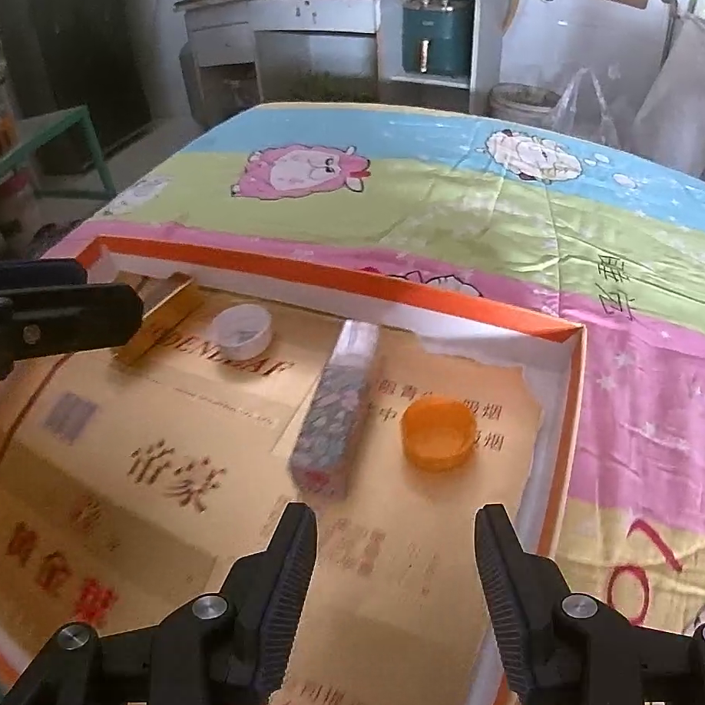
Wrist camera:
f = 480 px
For someone standing across from the camera and looking straight back at it, is the white cap located at (239,329) to the right or left of the orange cap located at (435,426)?
right
If one person said the orange cap located at (435,426) is left of the white cap located at (239,329) and another said the white cap located at (239,329) is left of the orange cap located at (435,426), which claim would be right, the first claim or the second claim?
the second claim
